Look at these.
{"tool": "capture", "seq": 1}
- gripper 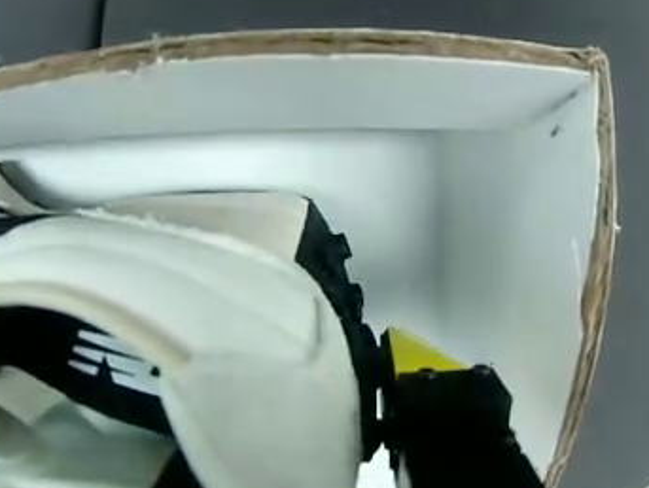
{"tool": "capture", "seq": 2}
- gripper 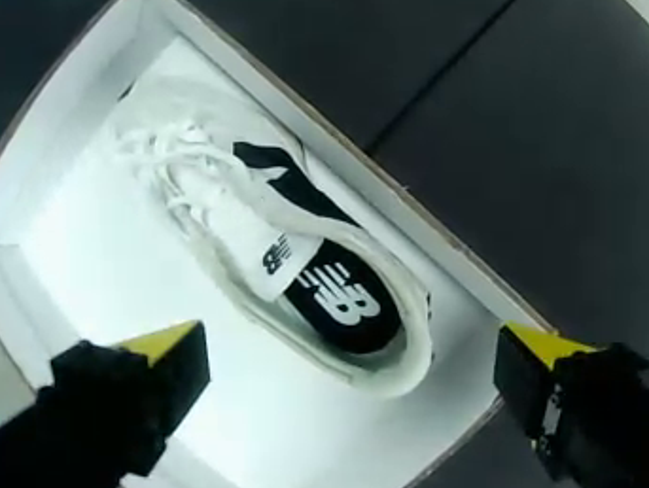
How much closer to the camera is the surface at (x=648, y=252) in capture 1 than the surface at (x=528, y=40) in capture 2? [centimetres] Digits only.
12.1
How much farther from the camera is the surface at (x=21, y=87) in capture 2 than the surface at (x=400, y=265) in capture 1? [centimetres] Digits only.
16.7
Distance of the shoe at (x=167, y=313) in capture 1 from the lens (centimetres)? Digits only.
6.7
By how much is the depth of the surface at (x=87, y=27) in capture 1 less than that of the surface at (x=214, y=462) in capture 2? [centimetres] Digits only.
17.7
